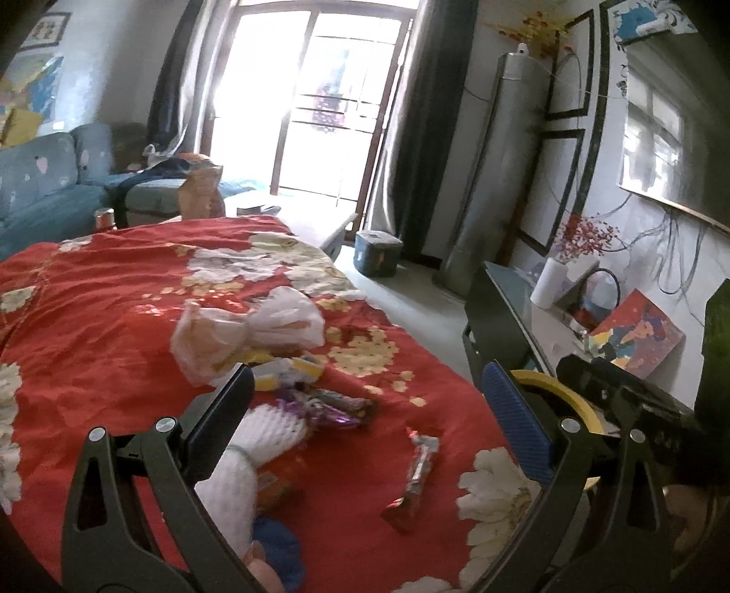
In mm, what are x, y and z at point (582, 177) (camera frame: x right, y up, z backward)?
(1138, 591, -1051)

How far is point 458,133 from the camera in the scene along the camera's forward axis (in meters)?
1.735

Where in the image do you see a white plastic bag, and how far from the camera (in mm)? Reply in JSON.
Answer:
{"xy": [247, 333], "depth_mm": 259}

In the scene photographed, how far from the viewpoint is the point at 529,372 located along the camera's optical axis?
458 millimetres

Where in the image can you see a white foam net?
(256, 438)

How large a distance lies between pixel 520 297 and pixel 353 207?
170.4 centimetres

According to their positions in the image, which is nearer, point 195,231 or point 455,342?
point 195,231

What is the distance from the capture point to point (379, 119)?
6.400 ft

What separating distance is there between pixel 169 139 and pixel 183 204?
5.570 feet

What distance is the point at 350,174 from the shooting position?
2.248 metres

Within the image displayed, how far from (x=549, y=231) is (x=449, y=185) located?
0.846 metres

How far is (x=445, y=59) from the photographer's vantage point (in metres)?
1.422

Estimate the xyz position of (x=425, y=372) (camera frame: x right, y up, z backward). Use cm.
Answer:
(7.2, -9.7, -32.1)

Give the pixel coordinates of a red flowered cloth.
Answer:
(114, 310)

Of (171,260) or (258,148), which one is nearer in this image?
(171,260)

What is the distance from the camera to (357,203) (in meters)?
2.302

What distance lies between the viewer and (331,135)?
2.114 metres

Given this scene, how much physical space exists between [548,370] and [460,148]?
1715mm

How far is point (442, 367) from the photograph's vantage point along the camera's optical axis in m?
0.340

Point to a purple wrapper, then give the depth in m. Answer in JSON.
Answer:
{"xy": [329, 408], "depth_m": 0.225}

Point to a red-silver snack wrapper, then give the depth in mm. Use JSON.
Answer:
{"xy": [415, 475], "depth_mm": 177}

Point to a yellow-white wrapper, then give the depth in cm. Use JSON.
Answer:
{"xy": [292, 370], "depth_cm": 24.9}

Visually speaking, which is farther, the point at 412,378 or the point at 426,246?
the point at 426,246
